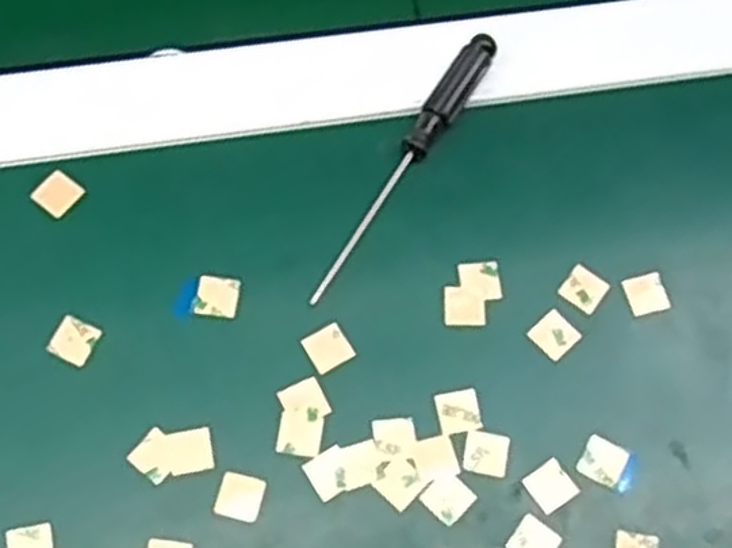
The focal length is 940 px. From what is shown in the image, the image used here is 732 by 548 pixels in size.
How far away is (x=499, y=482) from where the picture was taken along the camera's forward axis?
342 millimetres

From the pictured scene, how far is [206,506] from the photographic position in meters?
0.33

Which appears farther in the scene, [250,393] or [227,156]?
[227,156]

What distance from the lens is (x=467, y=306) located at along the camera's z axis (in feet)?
1.20

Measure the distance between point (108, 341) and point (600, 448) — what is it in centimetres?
18.8

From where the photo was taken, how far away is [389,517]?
1.100 ft

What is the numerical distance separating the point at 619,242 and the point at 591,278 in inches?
0.73

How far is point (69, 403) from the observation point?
1.125 ft

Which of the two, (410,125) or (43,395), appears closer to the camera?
(43,395)

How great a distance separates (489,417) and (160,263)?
0.14 m

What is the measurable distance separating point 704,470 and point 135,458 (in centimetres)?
20.9

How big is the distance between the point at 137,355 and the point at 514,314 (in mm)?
145

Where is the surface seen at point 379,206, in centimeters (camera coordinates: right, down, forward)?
(0.5, -2.7, 37.7)

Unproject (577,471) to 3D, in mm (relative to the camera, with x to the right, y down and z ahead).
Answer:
(78, 73, 346)

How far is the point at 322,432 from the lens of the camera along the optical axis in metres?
0.34

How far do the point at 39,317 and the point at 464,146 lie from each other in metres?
0.18

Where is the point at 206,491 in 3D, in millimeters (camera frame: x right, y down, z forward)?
(-57, 78, 335)

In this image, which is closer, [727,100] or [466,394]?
[466,394]

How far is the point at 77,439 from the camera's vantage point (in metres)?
0.34

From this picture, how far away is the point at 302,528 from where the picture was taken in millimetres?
332

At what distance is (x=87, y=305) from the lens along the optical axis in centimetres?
35.8
